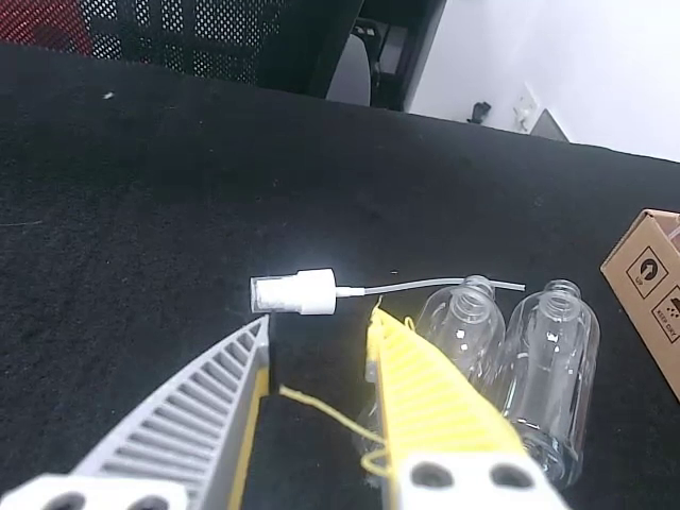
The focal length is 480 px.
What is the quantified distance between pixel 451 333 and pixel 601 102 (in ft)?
4.635

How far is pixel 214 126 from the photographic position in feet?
1.177

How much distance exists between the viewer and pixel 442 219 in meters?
0.340

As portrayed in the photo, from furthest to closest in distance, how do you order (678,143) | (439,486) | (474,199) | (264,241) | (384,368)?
(678,143), (474,199), (264,241), (384,368), (439,486)

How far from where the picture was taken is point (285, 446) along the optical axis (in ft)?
0.671

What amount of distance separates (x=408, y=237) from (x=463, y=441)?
0.768 feet

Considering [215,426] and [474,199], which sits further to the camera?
[474,199]

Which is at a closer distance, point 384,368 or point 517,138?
point 384,368

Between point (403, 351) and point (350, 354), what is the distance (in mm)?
127

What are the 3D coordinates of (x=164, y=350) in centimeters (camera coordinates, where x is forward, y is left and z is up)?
(22.3, 7.6, -4.7)

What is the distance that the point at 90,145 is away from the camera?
31.7 centimetres

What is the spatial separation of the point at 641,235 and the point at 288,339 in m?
0.238

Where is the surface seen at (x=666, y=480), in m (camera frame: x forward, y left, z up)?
(0.230, -0.162, -0.112)

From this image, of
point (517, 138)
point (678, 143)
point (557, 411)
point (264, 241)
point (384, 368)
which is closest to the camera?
point (384, 368)

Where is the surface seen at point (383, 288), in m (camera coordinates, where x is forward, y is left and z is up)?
(0.279, -0.031, -0.023)

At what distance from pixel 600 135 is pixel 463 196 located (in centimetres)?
120.2

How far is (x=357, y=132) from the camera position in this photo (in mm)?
398

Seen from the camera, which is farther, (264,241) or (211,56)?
(211,56)

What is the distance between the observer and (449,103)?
2.157 meters

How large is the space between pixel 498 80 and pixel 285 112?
1.868 meters

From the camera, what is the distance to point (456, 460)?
7.8 centimetres

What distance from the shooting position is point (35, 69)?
37.0cm

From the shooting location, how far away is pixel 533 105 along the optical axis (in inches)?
69.37
